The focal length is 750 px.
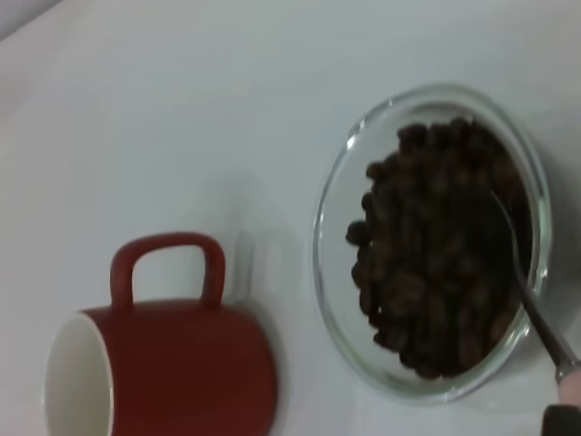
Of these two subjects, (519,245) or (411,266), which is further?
(411,266)

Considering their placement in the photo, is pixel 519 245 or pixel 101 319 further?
pixel 101 319

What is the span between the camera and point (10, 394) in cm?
66.7

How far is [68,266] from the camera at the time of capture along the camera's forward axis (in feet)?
1.92

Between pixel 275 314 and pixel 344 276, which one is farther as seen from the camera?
pixel 275 314

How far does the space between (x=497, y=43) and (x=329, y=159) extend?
0.10 m

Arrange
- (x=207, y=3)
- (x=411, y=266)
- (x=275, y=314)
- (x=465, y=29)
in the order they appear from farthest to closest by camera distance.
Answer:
1. (x=207, y=3)
2. (x=275, y=314)
3. (x=465, y=29)
4. (x=411, y=266)

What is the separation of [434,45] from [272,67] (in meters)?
0.11

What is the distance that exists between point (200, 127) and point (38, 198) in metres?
0.25

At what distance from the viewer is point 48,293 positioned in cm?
61.2

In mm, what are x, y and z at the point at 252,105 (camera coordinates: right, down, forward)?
(-20, -60, 410)

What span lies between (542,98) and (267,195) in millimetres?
164

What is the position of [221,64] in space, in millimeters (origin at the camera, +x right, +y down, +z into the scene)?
(-39, -87, 438)

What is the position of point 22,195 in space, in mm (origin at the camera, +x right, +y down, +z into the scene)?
(-232, -19, 673)

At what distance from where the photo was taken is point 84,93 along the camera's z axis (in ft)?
1.92

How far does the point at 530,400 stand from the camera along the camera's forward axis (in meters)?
0.26

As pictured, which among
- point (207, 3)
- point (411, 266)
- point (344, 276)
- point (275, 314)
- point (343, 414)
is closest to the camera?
point (411, 266)

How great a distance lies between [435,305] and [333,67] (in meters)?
0.18

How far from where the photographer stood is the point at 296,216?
14.65 inches

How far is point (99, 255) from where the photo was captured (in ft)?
1.78

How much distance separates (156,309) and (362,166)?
15.6 cm

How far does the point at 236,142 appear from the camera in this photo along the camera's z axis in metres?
0.42

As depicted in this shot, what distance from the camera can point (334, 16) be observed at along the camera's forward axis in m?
0.36
